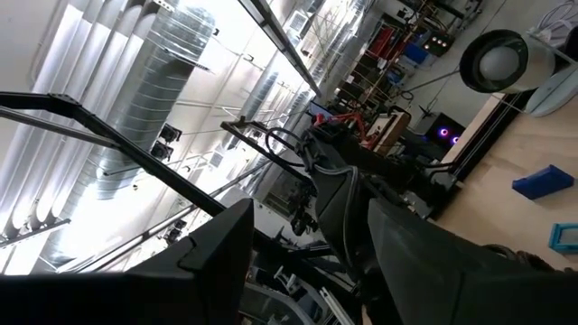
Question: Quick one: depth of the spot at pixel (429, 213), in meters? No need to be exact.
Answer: 0.68 meters

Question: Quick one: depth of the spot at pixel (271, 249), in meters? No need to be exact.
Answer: 0.77 meters

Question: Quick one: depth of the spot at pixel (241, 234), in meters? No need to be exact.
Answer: 0.09 meters

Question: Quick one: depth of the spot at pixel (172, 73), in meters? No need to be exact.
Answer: 2.68 meters

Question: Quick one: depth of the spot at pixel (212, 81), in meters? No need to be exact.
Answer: 3.86 meters

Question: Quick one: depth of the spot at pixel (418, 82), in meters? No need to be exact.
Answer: 4.60 meters

